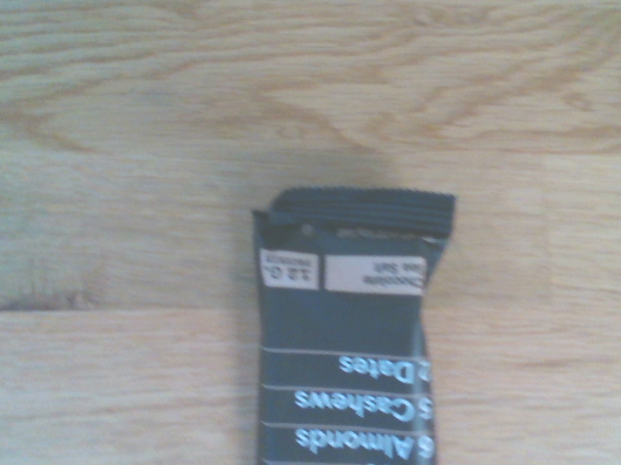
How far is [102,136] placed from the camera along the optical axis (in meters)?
0.233

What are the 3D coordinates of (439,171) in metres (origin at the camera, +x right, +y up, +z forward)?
(0.044, 0.021, 0.238)

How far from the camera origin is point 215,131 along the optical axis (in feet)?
0.772

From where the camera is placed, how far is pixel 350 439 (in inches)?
8.34

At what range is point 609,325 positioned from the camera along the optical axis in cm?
24.2

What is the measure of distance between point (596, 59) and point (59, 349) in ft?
0.663

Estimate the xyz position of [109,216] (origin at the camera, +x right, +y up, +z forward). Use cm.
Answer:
(-6.5, 0.5, 23.2)

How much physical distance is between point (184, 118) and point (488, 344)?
0.126 m

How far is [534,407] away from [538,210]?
0.217 feet

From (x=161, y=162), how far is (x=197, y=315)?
52 mm

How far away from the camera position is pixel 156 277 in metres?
0.232

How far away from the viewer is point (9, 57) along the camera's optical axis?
0.233 meters

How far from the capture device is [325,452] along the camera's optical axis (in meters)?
0.212

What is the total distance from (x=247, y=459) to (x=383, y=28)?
0.148 m

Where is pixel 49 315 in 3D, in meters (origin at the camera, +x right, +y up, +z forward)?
(-0.082, -0.026, 0.228)

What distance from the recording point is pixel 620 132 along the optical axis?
0.242 metres

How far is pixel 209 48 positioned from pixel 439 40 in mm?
78

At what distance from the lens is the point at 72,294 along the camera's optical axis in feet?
0.752
